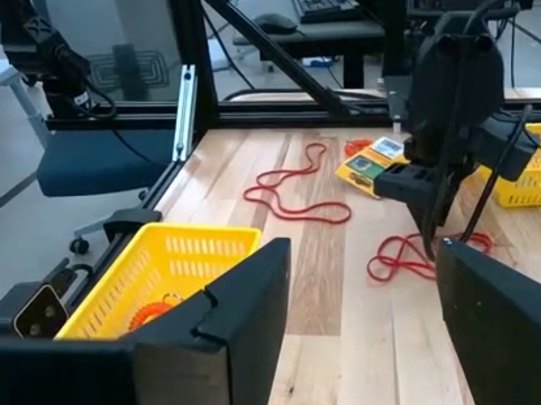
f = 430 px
Relative to the hand, does the yellow basket near 179,256 fall on the left or right? Answer: Left.
Tell me the up/down offset of the yellow basket near 179,256 relative to the end effector's line of sight in the wrist image. Answer: Down 5.8in.
how far do the fingers have to go forward to get to the yellow basket near 179,256 Answer: Approx. 9.8in.
